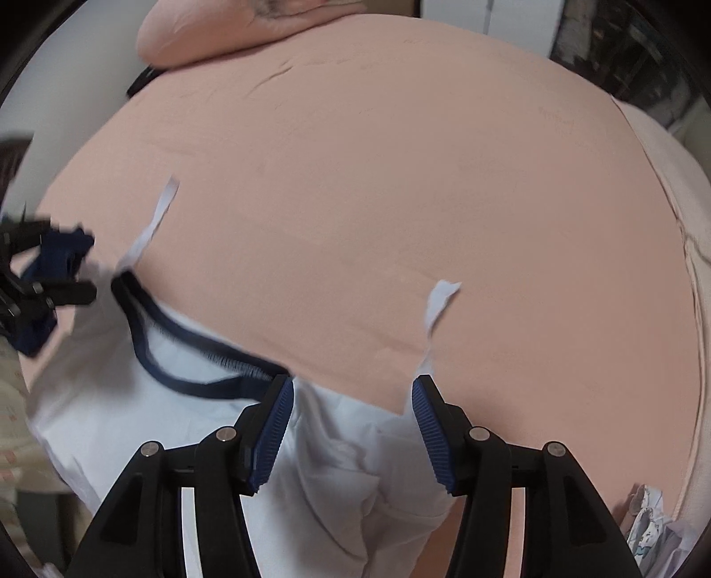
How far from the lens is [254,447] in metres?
0.072

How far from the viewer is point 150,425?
16.3cm

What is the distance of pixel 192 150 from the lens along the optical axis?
0.299 metres

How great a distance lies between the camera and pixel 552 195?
9.23 inches

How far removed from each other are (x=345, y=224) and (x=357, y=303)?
0.073 metres

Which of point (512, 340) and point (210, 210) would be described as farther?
point (210, 210)

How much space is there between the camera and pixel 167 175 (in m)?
0.283

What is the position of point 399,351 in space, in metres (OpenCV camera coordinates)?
(0.029, 0.030, 0.188)

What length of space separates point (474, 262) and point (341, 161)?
0.554 feet

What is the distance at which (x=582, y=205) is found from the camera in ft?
0.754

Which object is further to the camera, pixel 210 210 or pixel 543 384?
pixel 210 210

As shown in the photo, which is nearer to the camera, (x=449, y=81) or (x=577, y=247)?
(x=577, y=247)

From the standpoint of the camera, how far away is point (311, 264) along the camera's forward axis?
21.5 cm

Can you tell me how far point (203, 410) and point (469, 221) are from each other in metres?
0.267

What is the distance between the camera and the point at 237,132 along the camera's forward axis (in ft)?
0.984

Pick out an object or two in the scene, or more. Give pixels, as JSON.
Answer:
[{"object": "patterned cloth", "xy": [649, 520]}, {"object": "pink pillow", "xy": [213, 31]}, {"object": "white fabric", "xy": [337, 466]}]

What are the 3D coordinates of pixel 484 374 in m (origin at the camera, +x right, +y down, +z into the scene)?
(0.092, 0.048, 0.180)

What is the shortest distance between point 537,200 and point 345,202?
206mm
